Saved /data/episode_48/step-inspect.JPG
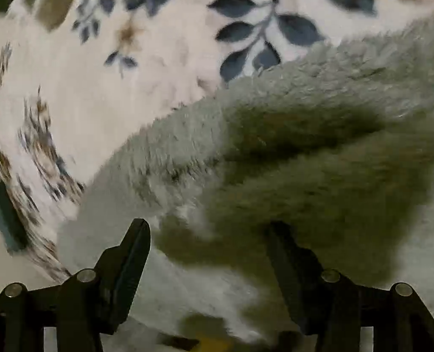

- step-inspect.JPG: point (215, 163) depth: 4.1 inches
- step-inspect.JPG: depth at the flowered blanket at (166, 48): 3.7 inches
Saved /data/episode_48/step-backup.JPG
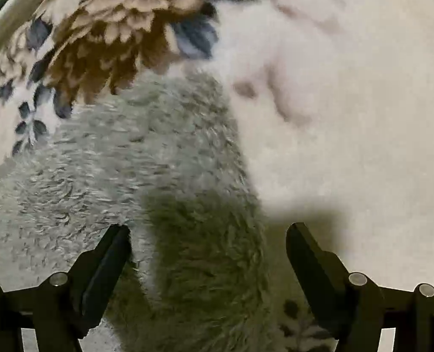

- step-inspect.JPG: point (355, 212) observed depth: 3.4 inches
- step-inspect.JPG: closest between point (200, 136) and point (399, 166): Point (399, 166)
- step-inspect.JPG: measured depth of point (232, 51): 3.3 inches
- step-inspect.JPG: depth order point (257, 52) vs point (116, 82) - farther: Point (116, 82)
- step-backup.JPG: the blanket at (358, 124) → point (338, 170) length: 0.9 inches
